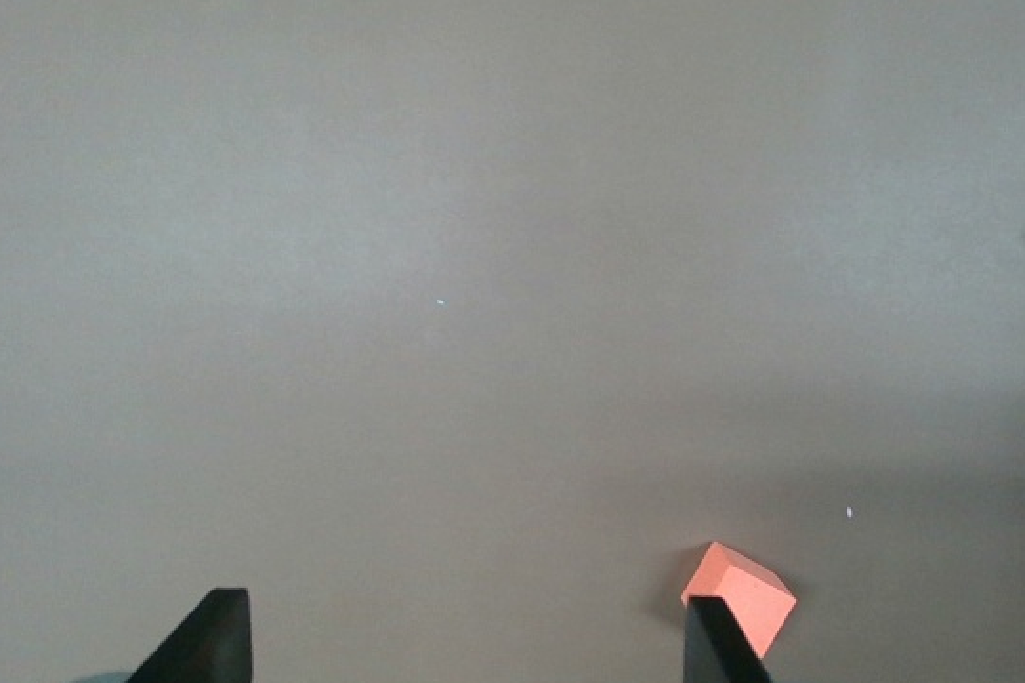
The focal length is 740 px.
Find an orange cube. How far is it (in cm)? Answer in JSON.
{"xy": [747, 590], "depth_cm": 59.7}
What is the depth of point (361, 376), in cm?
65.1
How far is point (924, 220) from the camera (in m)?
0.624
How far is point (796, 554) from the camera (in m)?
0.650
